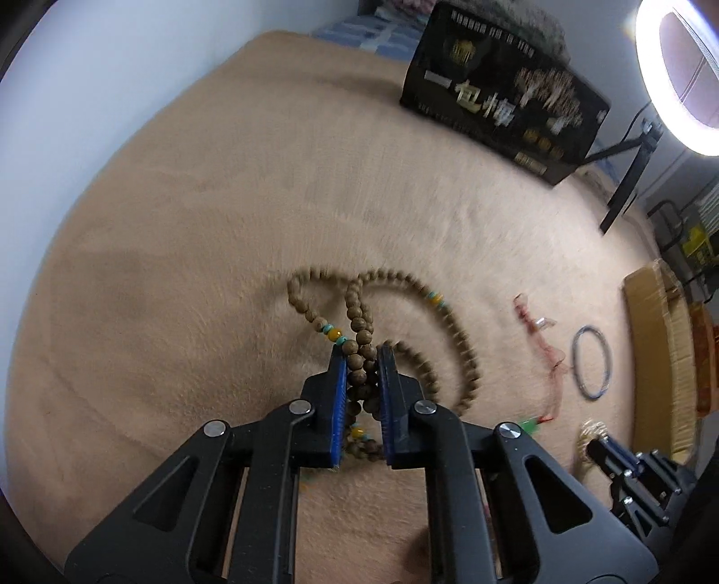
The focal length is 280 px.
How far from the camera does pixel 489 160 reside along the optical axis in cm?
26.2

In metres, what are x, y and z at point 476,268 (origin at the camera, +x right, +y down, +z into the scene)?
(0.084, -0.010, 0.188)

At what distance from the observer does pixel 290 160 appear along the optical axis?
0.635ft

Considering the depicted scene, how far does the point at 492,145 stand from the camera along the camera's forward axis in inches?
10.66

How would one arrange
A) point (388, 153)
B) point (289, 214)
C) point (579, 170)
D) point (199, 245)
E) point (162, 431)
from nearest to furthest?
point (162, 431) < point (199, 245) < point (289, 214) < point (388, 153) < point (579, 170)

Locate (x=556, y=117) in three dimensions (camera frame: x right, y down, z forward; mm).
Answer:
(225, -190, 215)

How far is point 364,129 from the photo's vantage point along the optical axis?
0.759ft

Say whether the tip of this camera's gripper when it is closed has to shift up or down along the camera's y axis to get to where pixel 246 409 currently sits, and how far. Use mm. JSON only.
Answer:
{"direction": "down", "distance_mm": 28}

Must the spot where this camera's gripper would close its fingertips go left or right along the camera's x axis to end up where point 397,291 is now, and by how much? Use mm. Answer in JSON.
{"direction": "right", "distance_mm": 23}

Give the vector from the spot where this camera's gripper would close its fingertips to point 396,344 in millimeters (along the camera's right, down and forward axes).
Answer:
(20, -1, 20)

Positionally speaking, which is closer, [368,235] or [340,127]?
[368,235]

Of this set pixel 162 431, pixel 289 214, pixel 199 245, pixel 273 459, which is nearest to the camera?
pixel 273 459

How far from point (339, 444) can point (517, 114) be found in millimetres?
341

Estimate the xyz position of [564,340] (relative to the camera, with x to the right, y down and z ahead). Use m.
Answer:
(0.168, 0.047, 0.180)

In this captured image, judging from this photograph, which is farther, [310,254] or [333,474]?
[310,254]

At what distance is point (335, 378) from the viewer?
0.090m

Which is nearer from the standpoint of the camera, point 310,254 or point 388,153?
point 310,254

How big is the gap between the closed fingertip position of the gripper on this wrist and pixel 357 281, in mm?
45

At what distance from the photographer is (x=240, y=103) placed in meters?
0.218

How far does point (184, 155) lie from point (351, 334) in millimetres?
196

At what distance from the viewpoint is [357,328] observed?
13.1cm

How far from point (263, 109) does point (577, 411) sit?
0.388 m

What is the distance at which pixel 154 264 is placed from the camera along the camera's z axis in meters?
0.138

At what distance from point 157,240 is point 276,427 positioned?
15.2cm

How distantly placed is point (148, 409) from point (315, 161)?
0.666 feet

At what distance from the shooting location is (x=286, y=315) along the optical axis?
0.146 m

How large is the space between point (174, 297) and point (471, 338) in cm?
18.2
